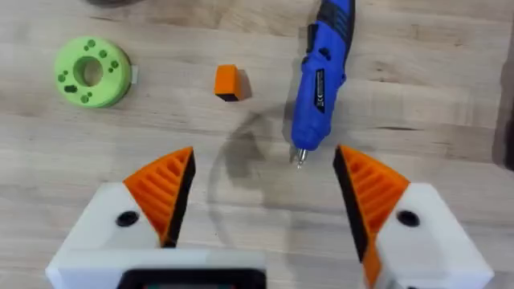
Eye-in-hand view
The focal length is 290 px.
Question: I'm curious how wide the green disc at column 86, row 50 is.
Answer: The width of the green disc at column 86, row 50 is 9.1 cm.

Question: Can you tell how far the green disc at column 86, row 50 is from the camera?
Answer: From where the picture was taken, the green disc at column 86, row 50 is about 36.4 cm away.

